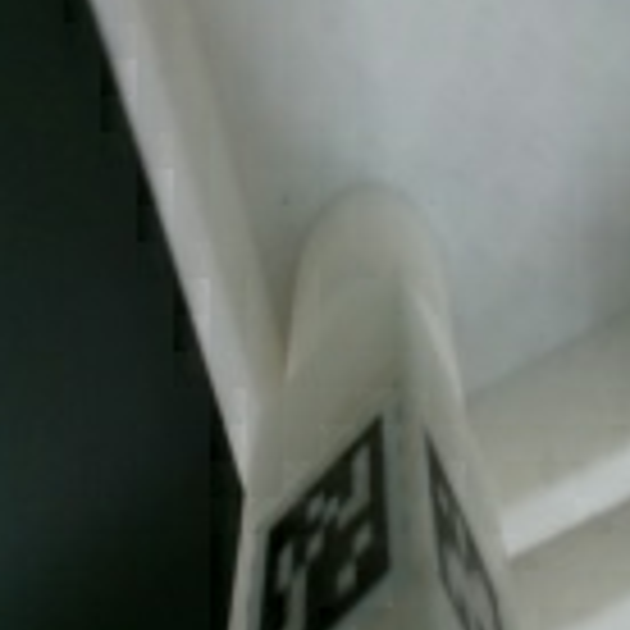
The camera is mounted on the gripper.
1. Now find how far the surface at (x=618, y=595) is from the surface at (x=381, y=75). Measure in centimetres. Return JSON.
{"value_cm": 7.6}
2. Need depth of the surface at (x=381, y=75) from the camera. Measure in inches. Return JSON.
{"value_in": 5.6}
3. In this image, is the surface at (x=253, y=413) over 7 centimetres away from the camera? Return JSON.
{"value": true}
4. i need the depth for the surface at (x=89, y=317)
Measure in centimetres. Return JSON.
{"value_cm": 16.0}
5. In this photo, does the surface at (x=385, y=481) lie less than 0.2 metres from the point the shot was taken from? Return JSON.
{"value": true}
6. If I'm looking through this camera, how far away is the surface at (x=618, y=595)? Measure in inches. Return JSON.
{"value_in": 5.6}
